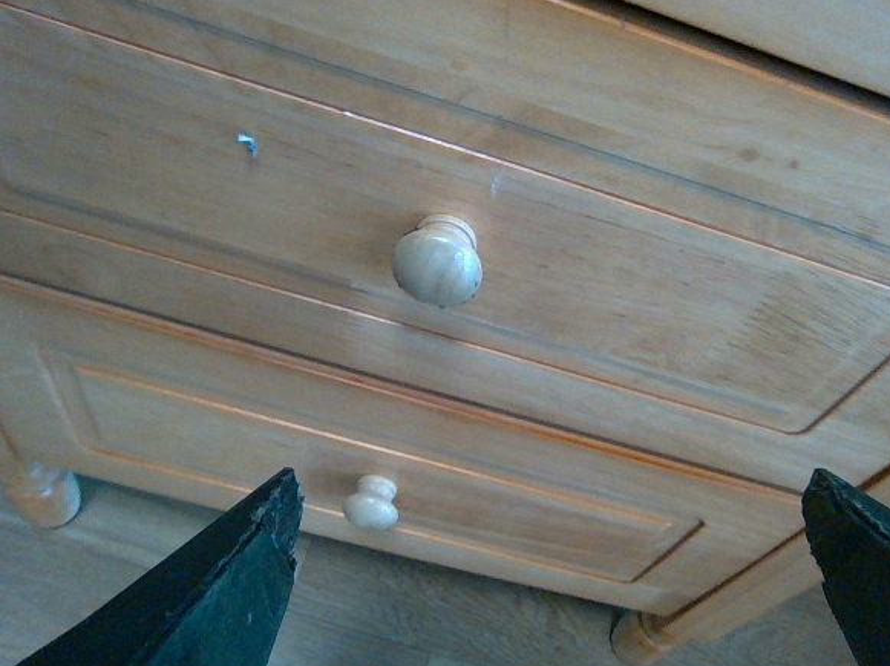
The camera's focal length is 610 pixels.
Operator: Gripper aimed at the drawer located at (746, 333), within 0.05m? Reply YES or NO.
Robot: NO
Operator: How far away along the pointing direction is the drawer located at (746, 333) from the gripper fingertips? Reply in plain English.
Robot: It's 0.093m.
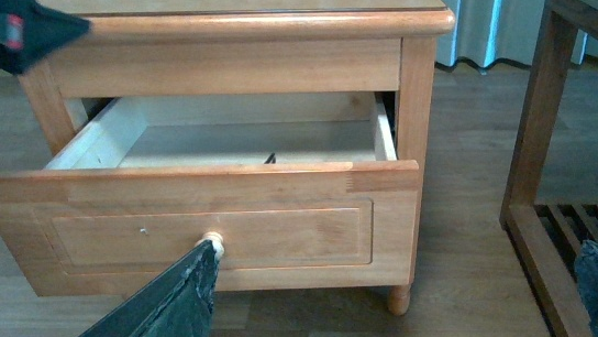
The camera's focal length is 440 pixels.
Operator: How far away along the pointing direction is the drawer located at (145, 194) from the gripper fingertips? Reply in plain English.
Robot: It's 0.227m.
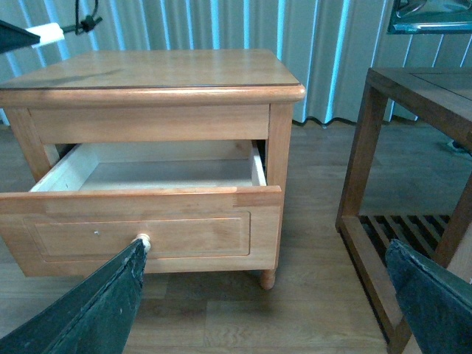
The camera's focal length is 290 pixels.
Operator: How far away along the pointing direction is the drawer located at (199, 195) from the gripper fingertips? Reply in plain English.
Robot: It's 0.231m.
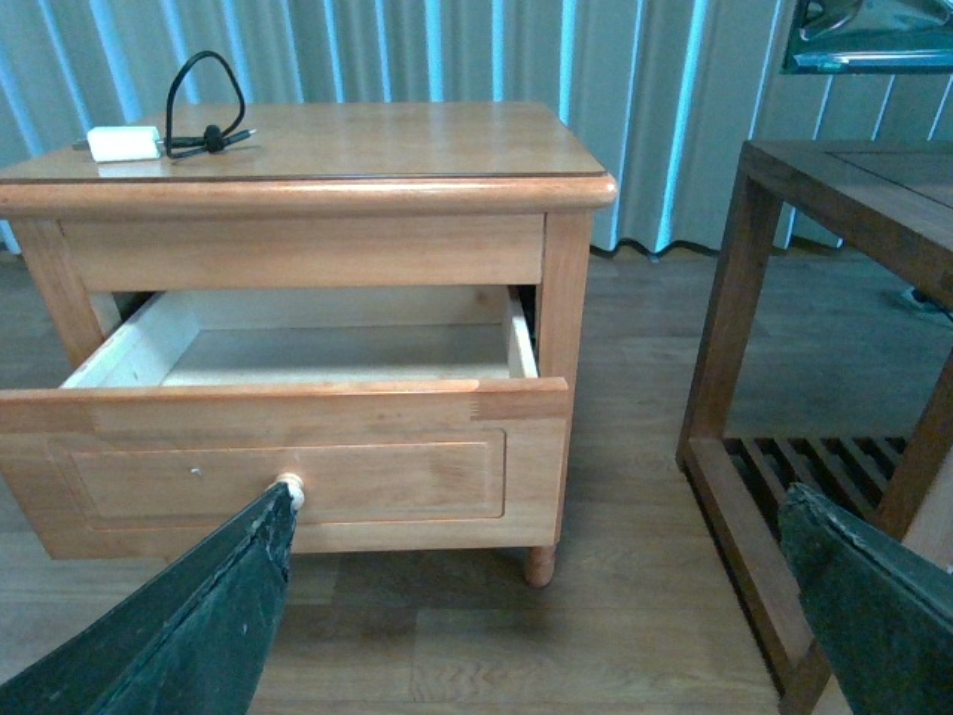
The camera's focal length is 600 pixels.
Operator: How far away along the pointing direction is the drawer located at (402, 398) from the gripper fingertips? Reply in plain English.
Robot: It's 0.232m.
